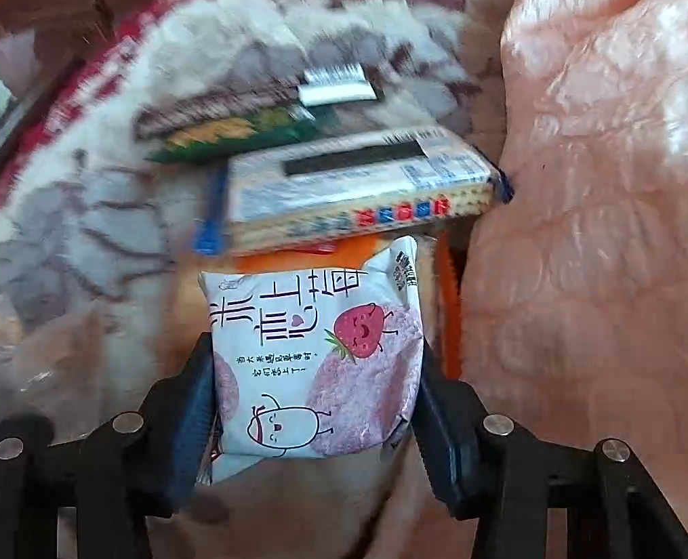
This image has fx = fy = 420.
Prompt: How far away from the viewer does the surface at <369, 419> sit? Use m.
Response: I'd say 0.098 meters.

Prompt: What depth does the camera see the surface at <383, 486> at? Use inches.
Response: 6.0 inches.

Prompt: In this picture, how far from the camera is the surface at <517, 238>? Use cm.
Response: Close to 13.9 centimeters.

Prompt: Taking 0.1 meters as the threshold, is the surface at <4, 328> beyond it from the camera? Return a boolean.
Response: True

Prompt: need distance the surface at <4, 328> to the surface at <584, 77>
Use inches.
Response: I get 12.3 inches.

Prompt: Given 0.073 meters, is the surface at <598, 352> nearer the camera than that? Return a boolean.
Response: False

